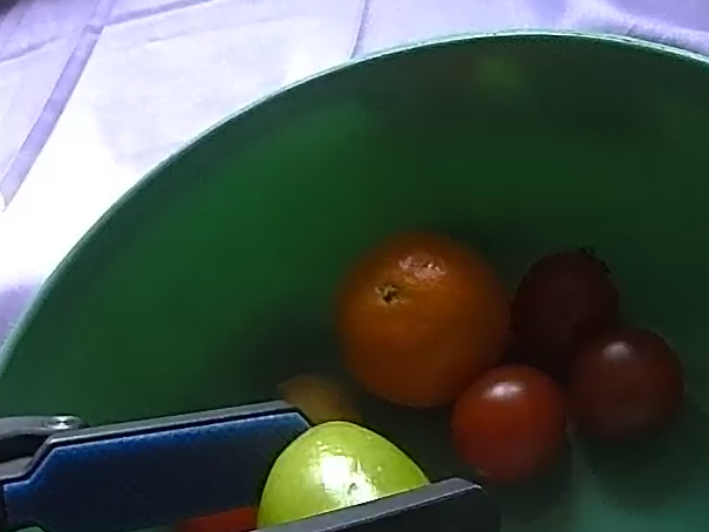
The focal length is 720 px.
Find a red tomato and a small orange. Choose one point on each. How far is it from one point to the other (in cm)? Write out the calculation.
Red tomato: pixel (511, 417), depth ≈ 15.9 cm
Small orange: pixel (420, 306), depth ≈ 16.5 cm
Gap in the image plane ≈ 3.2 cm
Depth gap = 16.5 - 15.9 = 0.6 cm
Straight-line distance = √(gap in the image plane² + depth gap²) = √(3.2² + 0.6²) = 3.3 cm
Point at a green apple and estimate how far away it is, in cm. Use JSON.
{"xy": [335, 465], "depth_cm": 11.9}
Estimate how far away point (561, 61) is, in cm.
14.4
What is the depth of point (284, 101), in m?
0.16
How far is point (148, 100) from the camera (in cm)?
30.5
